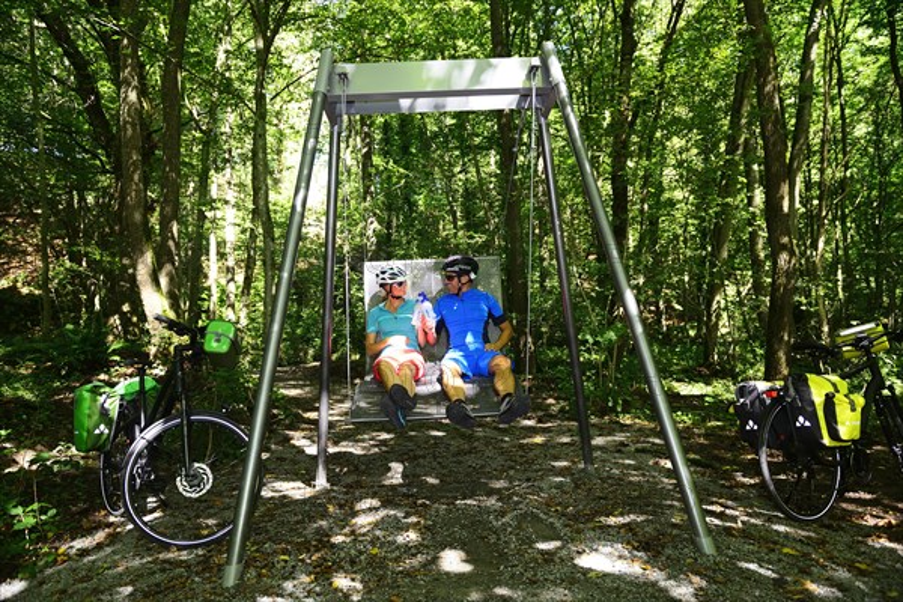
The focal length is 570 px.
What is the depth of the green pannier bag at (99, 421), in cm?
320.9
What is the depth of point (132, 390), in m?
3.43
